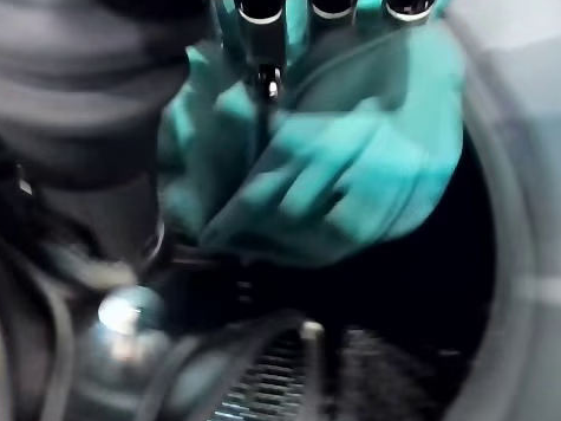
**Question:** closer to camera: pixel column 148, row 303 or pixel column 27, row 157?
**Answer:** Pixel column 27, row 157

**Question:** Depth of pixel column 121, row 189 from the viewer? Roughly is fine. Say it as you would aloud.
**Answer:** Six centimetres

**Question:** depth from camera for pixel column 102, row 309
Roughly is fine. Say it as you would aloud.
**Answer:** Eight centimetres

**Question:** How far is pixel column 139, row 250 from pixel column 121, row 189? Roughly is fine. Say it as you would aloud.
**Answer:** Two centimetres

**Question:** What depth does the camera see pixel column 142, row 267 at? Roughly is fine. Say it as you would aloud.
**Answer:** Eight centimetres

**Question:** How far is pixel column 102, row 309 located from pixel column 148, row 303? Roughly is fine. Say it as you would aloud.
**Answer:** One centimetre

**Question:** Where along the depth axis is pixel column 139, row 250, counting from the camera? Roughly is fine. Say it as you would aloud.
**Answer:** Eight centimetres

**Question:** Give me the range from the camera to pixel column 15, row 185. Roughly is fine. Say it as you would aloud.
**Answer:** Eight centimetres

